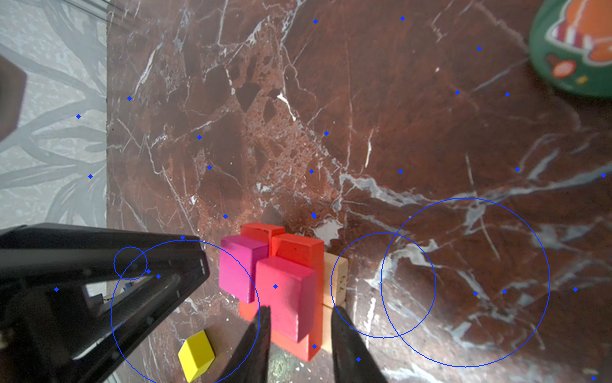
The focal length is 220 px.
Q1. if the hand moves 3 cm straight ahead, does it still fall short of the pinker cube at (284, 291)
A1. no

